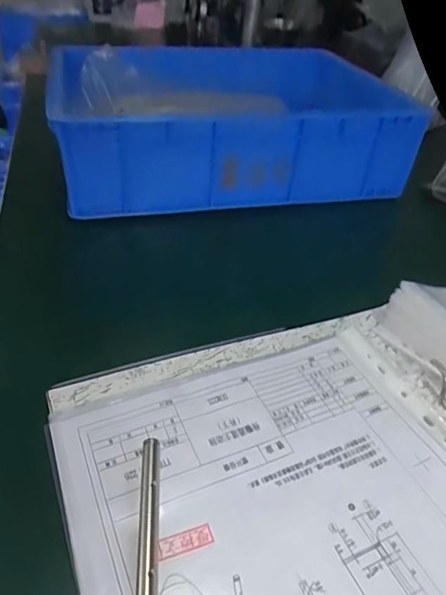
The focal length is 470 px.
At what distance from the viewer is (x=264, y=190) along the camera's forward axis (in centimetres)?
52.8

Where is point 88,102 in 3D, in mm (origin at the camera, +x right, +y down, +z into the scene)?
(-185, -269, 643)

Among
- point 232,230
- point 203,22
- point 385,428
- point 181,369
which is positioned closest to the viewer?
point 385,428

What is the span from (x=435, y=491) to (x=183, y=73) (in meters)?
0.618

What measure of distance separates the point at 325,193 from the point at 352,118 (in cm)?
8.9

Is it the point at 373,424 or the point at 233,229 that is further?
the point at 233,229

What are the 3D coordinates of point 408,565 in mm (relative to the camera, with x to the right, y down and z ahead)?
(95, 138, 240)

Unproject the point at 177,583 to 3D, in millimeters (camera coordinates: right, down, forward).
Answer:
(-22, 138, 225)

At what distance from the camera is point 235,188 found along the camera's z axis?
522mm

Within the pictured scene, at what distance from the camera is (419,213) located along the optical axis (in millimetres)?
585

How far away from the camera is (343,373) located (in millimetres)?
338

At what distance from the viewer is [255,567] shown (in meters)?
0.234

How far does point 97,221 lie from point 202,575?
35.2 centimetres

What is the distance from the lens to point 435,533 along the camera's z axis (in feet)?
0.827

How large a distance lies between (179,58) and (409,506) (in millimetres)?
642

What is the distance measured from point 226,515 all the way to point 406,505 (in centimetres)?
10.2

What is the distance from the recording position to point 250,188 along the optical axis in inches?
20.63

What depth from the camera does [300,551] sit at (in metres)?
0.242

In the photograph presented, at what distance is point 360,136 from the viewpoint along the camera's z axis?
0.502 meters

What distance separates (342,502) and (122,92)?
0.626 meters

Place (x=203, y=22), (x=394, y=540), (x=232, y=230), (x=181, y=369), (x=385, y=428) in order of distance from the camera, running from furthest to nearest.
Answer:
(x=203, y=22)
(x=232, y=230)
(x=181, y=369)
(x=385, y=428)
(x=394, y=540)

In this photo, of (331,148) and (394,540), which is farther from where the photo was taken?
(331,148)

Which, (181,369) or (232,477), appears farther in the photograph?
(181,369)
